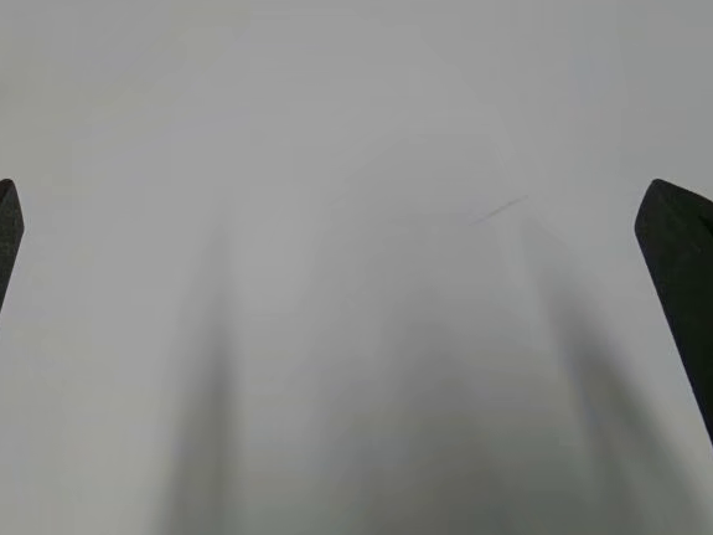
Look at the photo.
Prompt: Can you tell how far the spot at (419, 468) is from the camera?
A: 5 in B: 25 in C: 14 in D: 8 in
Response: D

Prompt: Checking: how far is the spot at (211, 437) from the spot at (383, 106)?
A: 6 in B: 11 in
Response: A

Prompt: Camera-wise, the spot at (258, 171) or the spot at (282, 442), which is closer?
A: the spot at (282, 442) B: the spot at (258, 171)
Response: A

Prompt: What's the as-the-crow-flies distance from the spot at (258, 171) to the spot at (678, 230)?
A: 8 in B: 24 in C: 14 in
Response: A

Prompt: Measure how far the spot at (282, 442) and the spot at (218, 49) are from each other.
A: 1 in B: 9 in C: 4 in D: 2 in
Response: B

